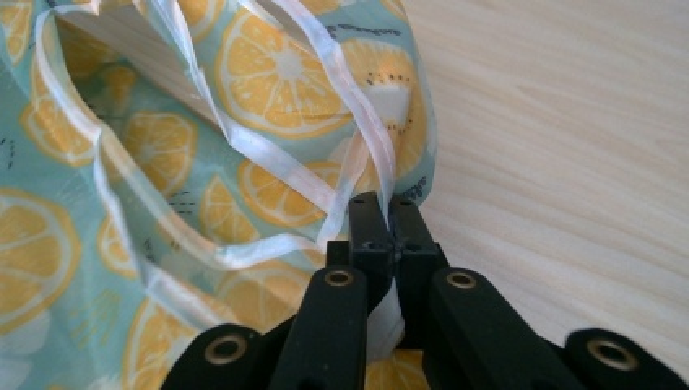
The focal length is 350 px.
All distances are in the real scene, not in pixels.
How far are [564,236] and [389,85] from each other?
0.372 ft

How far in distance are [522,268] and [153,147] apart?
0.597 feet

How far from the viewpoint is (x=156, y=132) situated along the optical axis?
0.18m

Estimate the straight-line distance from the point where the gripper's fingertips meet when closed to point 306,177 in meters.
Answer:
0.05

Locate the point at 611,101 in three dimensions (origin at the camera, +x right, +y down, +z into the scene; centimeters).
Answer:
(14.5, -5.1, 19.0)

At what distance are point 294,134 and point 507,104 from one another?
0.390 ft

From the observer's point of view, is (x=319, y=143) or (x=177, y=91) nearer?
(x=319, y=143)

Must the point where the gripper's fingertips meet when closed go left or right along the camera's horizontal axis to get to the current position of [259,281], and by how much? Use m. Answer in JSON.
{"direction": "left", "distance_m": 0.040}

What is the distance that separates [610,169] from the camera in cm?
17.3

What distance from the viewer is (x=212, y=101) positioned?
0.17 meters

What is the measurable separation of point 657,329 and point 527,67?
0.14 meters

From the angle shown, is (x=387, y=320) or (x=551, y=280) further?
(x=551, y=280)

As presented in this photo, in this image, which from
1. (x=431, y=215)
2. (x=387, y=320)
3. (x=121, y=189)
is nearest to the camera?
(x=387, y=320)

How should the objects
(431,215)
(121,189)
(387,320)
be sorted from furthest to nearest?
(431,215) → (121,189) → (387,320)

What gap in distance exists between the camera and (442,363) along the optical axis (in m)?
0.07

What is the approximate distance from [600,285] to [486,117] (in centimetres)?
9.6

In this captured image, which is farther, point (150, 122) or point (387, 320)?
point (150, 122)

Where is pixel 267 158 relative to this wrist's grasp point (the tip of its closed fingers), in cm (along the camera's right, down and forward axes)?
(-4.3, -2.3, 4.4)

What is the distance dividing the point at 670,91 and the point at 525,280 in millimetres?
139

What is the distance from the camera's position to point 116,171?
13.8 cm

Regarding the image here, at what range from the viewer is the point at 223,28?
16.9 centimetres

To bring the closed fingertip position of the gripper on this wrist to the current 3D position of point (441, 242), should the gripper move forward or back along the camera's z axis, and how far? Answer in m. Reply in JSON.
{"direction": "forward", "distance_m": 0.052}

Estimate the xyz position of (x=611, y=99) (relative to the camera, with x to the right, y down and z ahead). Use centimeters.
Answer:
(14.6, -5.2, 19.0)

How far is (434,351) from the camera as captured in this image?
0.07m

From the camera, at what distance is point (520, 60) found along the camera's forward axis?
206 mm

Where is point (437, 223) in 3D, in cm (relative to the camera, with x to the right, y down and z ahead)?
(4.5, 1.4, 16.8)

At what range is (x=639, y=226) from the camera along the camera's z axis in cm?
16.1
